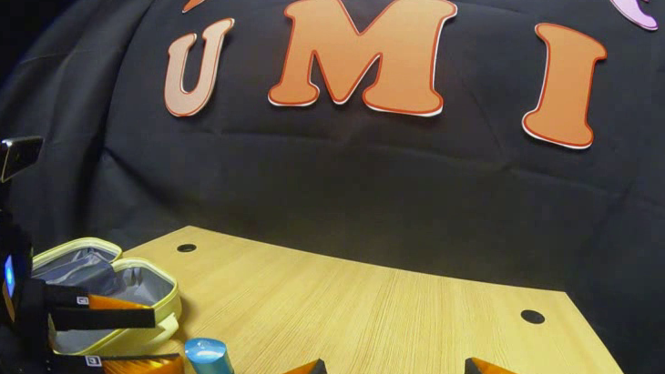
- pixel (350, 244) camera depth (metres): 0.640
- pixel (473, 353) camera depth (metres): 0.333
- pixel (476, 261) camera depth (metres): 0.548
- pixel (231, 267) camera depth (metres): 0.605
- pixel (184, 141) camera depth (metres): 0.719
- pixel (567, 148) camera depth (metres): 0.418
